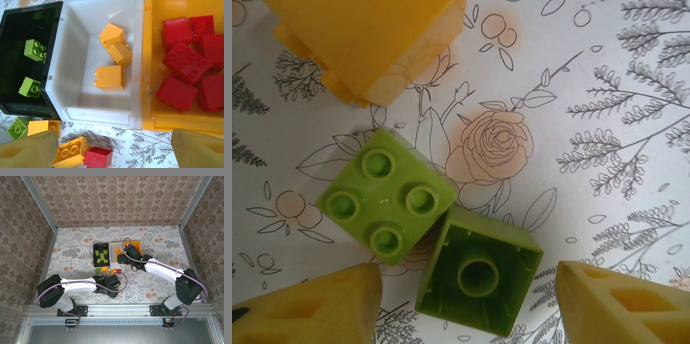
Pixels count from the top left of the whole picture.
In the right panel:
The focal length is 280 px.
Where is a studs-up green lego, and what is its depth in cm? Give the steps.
Pixel: (386, 204)
Edge pixels: (353, 237), (422, 157)
Size in pixels = sqrt((422 - 353)^2 + (237 - 157)^2) = 106 px
Actual size: about 3.3 cm
Distance = focal length * actual size / size in pixels = 280 * 3.3 / 106 = 8.7 cm
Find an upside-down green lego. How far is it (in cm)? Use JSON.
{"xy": [479, 270], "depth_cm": 9.8}
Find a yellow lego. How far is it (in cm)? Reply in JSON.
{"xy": [368, 43], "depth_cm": 6.7}
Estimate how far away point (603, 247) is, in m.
0.11
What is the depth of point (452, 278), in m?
0.10
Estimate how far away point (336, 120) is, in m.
0.10
